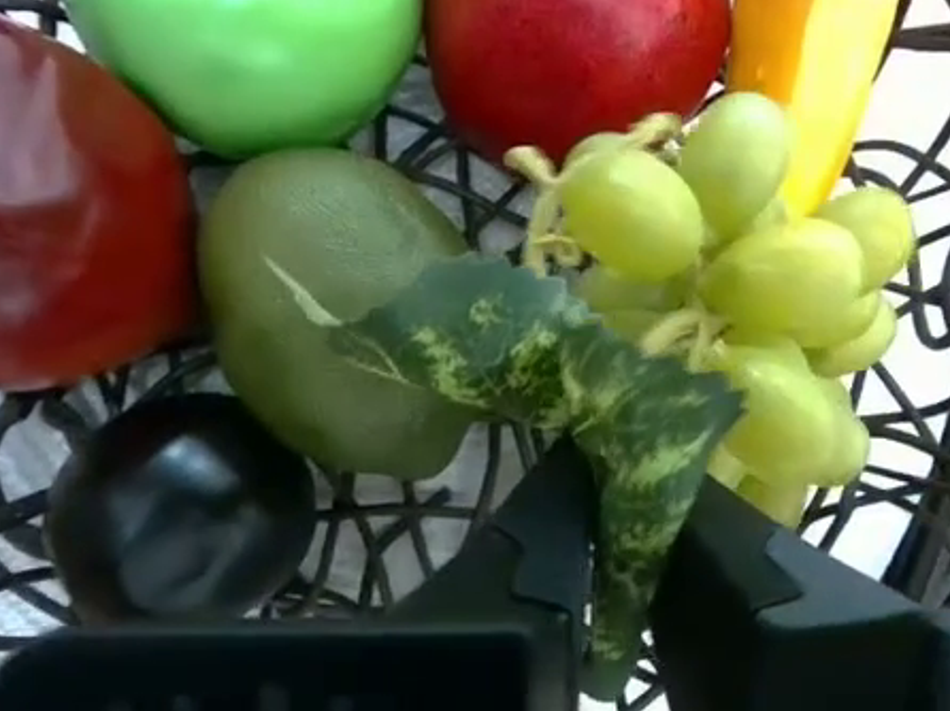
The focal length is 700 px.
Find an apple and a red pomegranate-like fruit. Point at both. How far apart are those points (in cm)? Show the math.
Apple: at (267, 60), depth ≈ 14.9 cm
Red pomegranate-like fruit: at (565, 54), depth ≈ 15.7 cm
Offset in the image plane ≈ 6.5 cm
Depth offset = 15.7 − 14.9 = 0.8 cm
Straight-line distance = √(offset in the image plane² + depth offset²) = √(6.5² + 0.8²) = 6.5 cm
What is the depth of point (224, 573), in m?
0.153
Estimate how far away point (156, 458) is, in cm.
15.1
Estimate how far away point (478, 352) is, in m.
0.093
